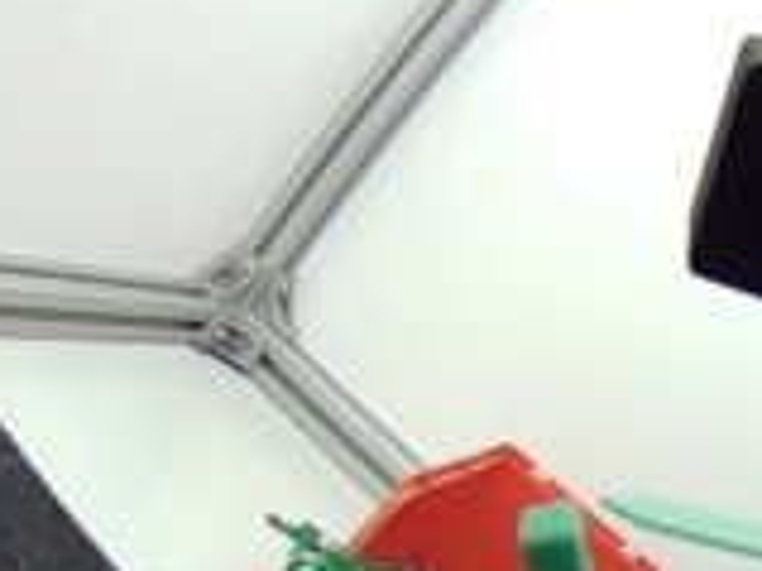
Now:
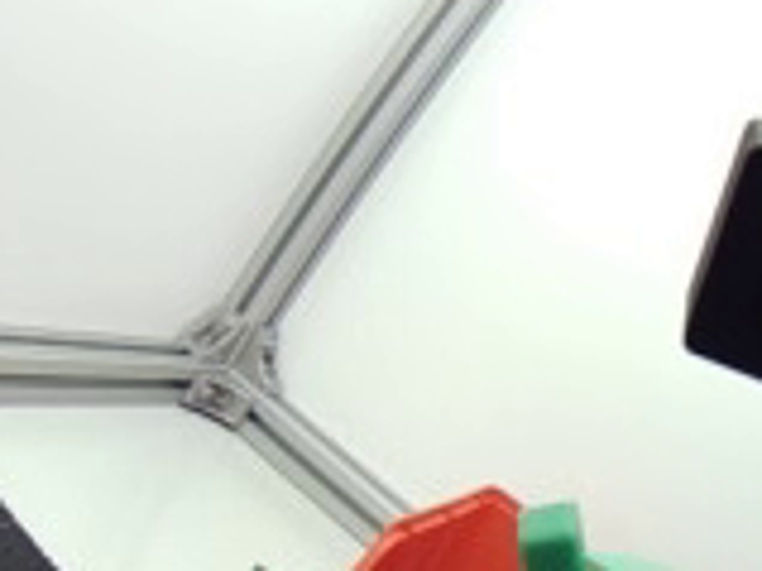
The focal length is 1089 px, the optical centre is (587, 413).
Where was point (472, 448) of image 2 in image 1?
[487, 403]
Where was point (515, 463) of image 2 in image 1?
[530, 419]
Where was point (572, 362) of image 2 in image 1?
[593, 323]
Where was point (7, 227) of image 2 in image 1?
[28, 158]
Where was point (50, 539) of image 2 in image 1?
[59, 477]
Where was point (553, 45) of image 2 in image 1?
[590, 2]
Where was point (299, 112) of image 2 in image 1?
[329, 56]
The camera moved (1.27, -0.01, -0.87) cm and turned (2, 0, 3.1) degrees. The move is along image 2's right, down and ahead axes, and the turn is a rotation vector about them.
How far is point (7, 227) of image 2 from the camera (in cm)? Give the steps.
Same point in image 1: (28, 158)
Lens distortion: too large to triangulate
Depth by eye ≈ 61.3 cm
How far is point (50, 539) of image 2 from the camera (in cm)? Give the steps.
Same point in image 1: (59, 477)
Lens distortion: too large to triangulate
Depth by eye ≈ 55.3 cm
